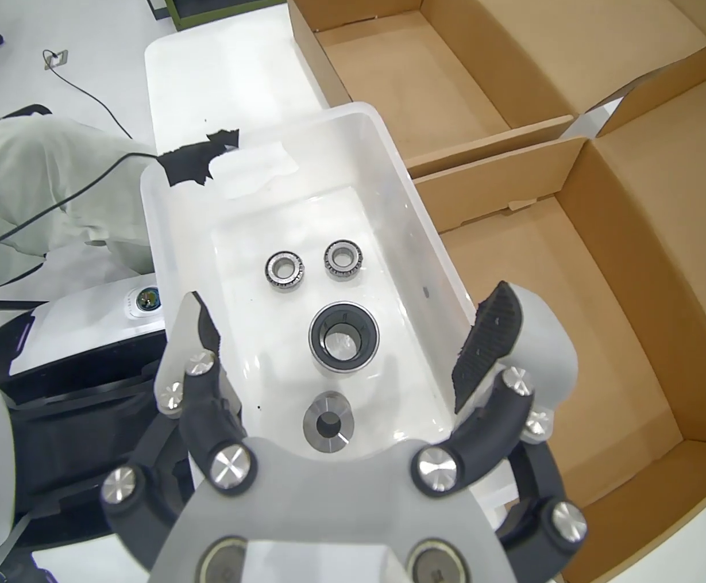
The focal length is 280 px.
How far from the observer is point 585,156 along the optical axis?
10.00 inches

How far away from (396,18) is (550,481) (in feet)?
1.788

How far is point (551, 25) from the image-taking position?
0.268m

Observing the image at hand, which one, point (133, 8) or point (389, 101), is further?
point (133, 8)

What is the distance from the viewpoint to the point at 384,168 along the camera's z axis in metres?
0.223

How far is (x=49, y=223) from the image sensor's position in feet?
1.233

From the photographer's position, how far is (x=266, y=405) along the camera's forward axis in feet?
0.818

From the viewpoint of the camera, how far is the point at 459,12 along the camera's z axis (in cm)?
31.9

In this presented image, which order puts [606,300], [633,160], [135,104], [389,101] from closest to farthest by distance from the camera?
[633,160] < [606,300] < [389,101] < [135,104]

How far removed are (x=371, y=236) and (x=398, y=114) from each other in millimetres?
171

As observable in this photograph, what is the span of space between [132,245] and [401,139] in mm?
503

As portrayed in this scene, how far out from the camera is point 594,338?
268 mm

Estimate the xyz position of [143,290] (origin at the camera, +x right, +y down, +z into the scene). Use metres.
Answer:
(-0.391, -0.002, 0.489)

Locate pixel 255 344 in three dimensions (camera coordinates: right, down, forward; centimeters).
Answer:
(-9.5, 5.0, 26.2)

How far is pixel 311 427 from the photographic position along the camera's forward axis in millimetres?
204

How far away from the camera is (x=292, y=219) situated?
29.4 cm

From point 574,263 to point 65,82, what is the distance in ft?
6.379

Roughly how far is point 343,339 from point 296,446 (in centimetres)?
10.0

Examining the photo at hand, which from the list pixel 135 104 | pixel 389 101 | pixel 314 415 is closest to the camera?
pixel 314 415

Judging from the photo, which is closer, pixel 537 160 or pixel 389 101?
pixel 537 160

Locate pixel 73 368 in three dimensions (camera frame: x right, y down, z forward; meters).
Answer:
(-0.533, 0.148, 0.485)

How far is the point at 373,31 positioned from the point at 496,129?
0.232 metres
